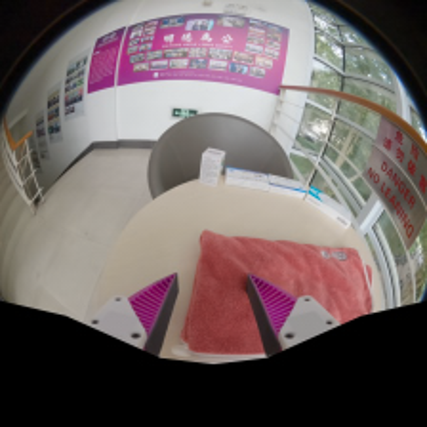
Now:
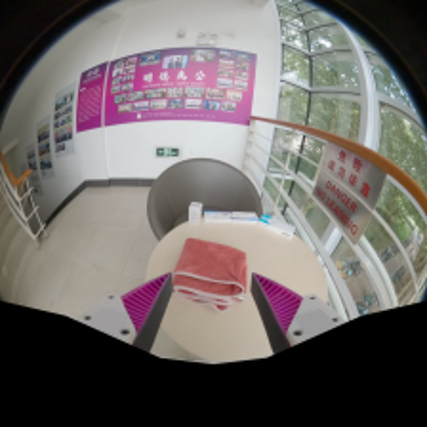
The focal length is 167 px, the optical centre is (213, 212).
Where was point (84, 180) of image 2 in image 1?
[92, 141]
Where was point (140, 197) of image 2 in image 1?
[149, 159]
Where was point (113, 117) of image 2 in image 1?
[127, 76]
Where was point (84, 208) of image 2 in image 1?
[88, 170]
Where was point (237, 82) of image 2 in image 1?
[267, 50]
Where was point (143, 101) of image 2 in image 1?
[162, 61]
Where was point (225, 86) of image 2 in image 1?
[255, 52]
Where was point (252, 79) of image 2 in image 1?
[284, 50]
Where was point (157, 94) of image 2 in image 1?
[177, 53]
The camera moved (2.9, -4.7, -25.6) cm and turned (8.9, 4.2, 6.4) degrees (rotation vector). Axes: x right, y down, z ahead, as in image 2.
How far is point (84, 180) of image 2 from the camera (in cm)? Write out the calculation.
Same point in image 1: (92, 141)
Lens distortion: too large to triangulate
Estimated depth ≈ 233.5 cm
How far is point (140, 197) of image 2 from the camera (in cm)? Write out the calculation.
Same point in image 1: (149, 159)
Lens distortion: too large to triangulate
Estimated depth ≈ 223.9 cm
